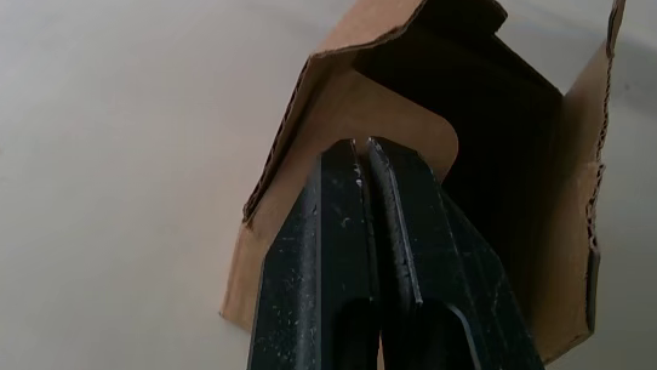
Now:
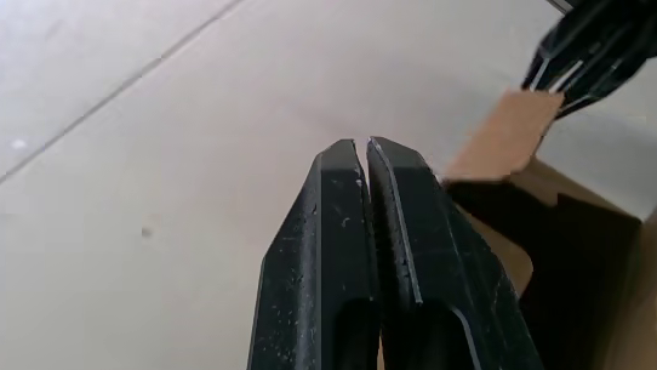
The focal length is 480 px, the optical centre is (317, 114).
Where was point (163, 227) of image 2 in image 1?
[21, 154]
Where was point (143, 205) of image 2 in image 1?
out of view
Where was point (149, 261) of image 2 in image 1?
[2, 193]
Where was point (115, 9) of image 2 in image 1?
out of view
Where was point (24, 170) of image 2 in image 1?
out of view
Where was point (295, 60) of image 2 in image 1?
out of view
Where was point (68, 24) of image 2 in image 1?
out of view
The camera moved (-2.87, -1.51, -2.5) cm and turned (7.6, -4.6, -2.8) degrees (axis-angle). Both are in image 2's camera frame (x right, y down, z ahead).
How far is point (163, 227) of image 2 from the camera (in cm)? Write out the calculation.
Same point in image 1: (21, 154)
Lens distortion: small
Without the rotation = (21, 154) rotated by (-7.6, 4.6, 2.8) degrees = (64, 203)
Parallax in x = 64 - 163 = -99 px
Pixels from centre = 64 - 317 = -253 px
Depth = (focal length · move right - pixels from centre · move ahead) / parallax = (480 · (-2.87) - (-253) · (-2.5)) / (-99) = (-1377.6 - 632.5) / (-99) = -2010.1 / (-99) = 20.3 cm
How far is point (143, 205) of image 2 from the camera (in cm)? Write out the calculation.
Same point in image 1: out of view, so can't triangulate
Depth ≈ 20.4 cm
